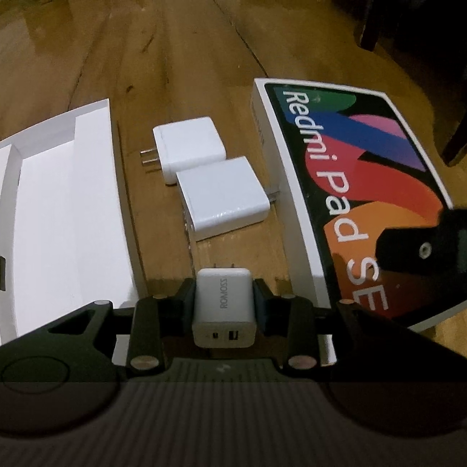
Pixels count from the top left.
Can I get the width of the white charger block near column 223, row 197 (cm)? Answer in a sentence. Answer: The true width of the white charger block near column 223, row 197 is 5.8 centimeters.
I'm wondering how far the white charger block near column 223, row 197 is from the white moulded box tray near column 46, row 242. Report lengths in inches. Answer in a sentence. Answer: The actual distance between the white moulded box tray near column 46, row 242 and the white charger block near column 223, row 197 is close to 6.0 inches.
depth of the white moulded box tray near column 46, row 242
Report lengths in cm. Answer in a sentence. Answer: From the viewpoint of this photo, the white moulded box tray near column 46, row 242 is 18.7 centimeters away.
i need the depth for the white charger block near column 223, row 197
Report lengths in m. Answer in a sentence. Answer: Relative to the camera, the white charger block near column 223, row 197 sits at a depth of 0.188 meters.
